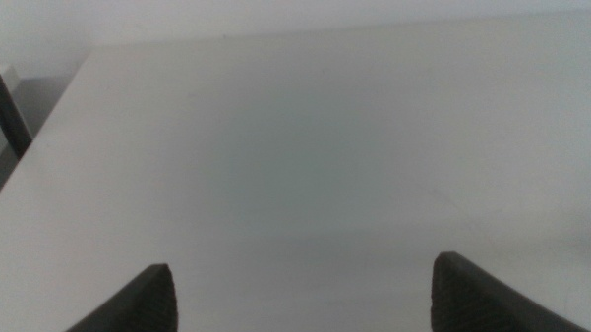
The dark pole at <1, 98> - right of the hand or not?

nope

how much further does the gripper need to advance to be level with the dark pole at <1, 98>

approx. 298 millimeters

